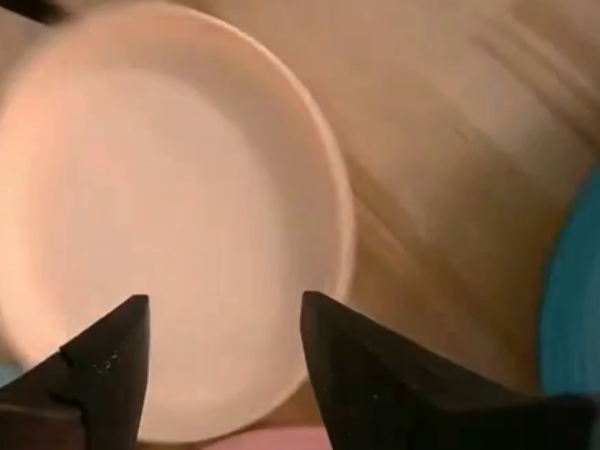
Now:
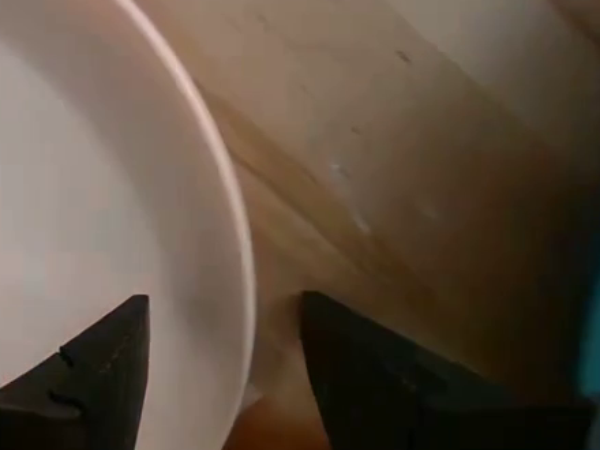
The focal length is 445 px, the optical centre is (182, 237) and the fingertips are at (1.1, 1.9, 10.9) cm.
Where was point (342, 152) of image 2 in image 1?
[420, 186]
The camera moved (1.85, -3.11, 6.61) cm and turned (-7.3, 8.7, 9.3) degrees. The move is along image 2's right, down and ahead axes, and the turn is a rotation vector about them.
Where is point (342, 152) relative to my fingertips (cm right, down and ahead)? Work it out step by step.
In image 1: (420, 186)
Lens distortion: small
With the camera's turn undone = (420, 186) rotated by (7.3, -8.7, -9.3) degrees = (329, 101)
Disparity in y = 101 − 152 = -51 px
Pixels from centre = 101 − 237 = -136 px
Depth = (focal length × move down − pixels from centre × move ahead) / disparity = (445 × (-3.11) − (-136) × 6.61) / (-51) = (-1383.95 − (-898.96)) / (-51) = -484.99 / (-51) = 9.5 cm
Right of the camera = (x − centre x) × depth / focal length = (342 − 182) × 9.5 / 445 = 3.4 cm
Down from the camera = (y − centre y) × depth / focal length = (152 − 237) × 9.5 / 445 = -1.8 cm
From the fingertips = (right, down, depth) − fingertips = (3.4, -1.8, 9.5) − (1.1, 1.9, 10.9) = (2.3, -3.7, -1.4) cm
Would the fingertips close on that exact spot? no
